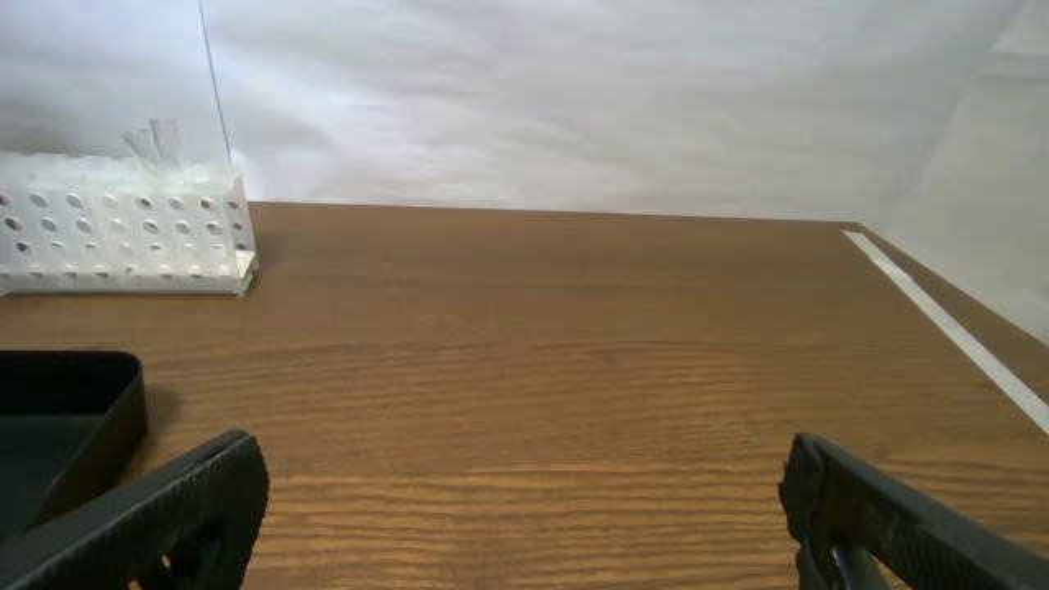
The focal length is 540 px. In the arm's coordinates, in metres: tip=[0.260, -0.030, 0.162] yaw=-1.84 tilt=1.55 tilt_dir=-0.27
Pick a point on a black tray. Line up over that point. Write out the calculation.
Black tray: at (71, 392)
Where the gripper would land: below the picture
Offset right in the picture: about -0.251 m
Offset up in the picture: about 0.162 m
Picture right, in the arm's axes = (cos(yaw), sin(yaw)) = (cos(-1.84), sin(-1.84)) = (-0.266, -0.964)
Picture up, in the arm's axes = (-sin(yaw), cos(yaw)) = (0.964, -0.266)
Move = offset right * picture right + offset up * picture up = -0.251 * (-0.266, -0.964) + 0.162 * (0.964, -0.266) = (0.223, 0.199) m
Goal = tip + move = (0.260, -0.030) + (0.223, 0.199) = (0.483, 0.169) m
Length of the move = sqrt(0.223^2 + 0.199^2) = 0.299 m
Lined up before moving (within 0.02 m)? 0.299 >= 0.02, so no
